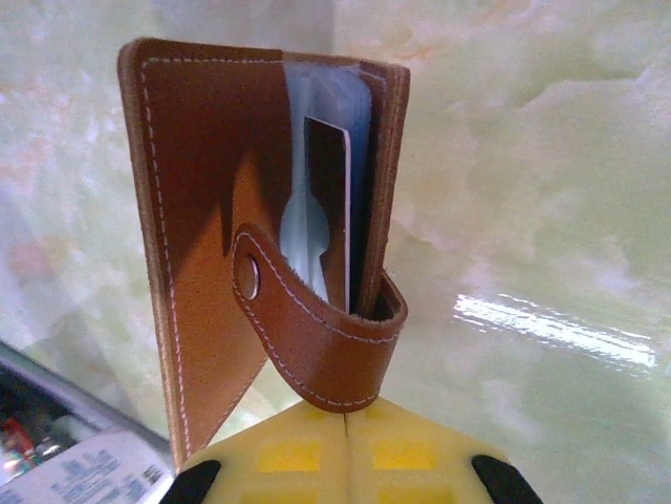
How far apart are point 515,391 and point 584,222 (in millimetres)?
61

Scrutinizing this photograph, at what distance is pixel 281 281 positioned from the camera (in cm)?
7.8

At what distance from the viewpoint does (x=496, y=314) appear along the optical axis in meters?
0.132

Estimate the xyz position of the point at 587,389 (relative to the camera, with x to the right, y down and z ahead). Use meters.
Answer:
(0.077, 0.042, 0.126)

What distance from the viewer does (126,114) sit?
0.232ft

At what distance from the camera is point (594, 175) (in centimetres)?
10.8

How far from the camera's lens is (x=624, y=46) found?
3.85 inches

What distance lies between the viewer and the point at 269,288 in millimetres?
82

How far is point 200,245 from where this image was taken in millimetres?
91

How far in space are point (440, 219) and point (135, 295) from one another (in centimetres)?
17.4

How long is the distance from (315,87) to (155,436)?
9.81 inches

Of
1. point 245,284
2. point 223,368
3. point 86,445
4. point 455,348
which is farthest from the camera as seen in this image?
point 86,445

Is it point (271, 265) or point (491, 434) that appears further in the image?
point (491, 434)

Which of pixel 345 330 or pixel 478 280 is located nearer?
pixel 345 330

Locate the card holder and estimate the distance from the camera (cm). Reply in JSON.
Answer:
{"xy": [199, 189], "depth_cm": 8.7}

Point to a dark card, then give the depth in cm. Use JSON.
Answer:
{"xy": [327, 210], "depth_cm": 10.7}

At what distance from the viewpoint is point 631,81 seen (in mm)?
99

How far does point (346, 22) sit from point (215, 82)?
0.062 m

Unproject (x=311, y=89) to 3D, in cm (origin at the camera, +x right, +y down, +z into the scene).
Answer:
(-0.7, -4.3, 10.8)
